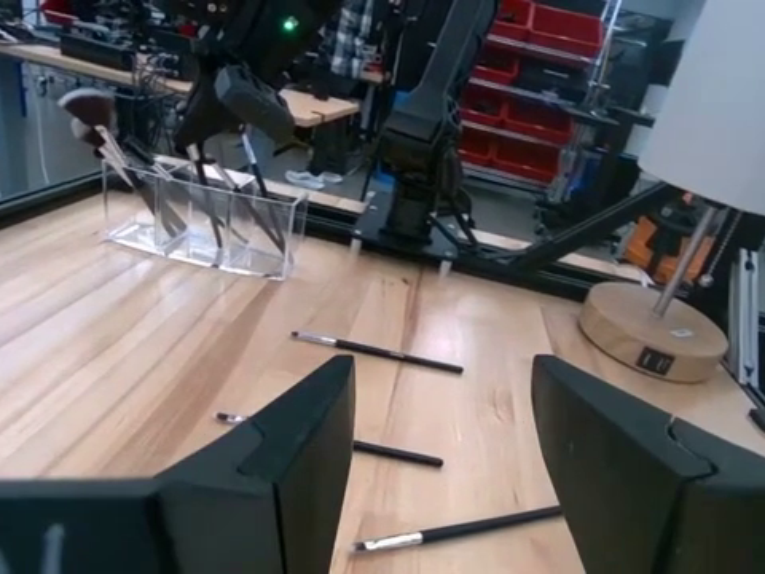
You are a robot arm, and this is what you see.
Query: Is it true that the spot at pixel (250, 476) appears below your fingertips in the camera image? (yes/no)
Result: Yes
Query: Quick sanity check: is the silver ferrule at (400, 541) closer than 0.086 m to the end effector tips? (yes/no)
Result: No
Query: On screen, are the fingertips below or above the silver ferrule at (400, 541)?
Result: Above
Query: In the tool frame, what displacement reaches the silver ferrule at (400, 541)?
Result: 0.010 m to the left / 0.153 m down / 0.106 m forward
